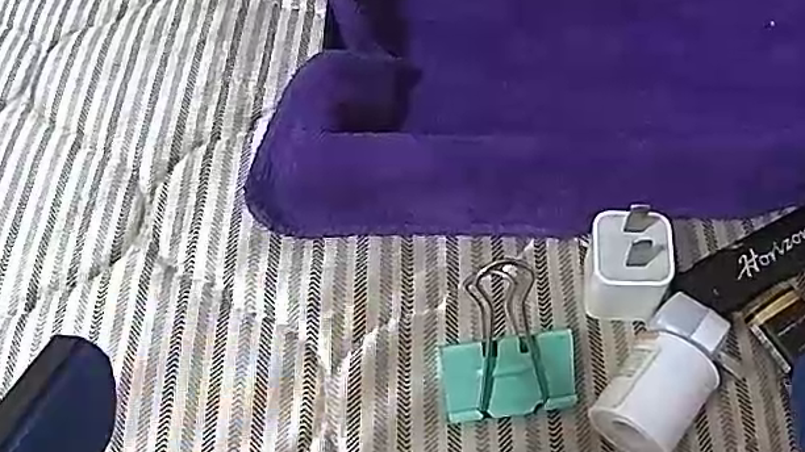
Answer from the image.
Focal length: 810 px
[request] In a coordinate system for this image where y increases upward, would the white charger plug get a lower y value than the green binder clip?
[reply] no
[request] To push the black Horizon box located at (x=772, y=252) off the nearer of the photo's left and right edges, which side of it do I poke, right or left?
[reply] left
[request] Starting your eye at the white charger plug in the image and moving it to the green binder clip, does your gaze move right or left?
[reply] left
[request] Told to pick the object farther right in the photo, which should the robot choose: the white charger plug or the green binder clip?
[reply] the white charger plug
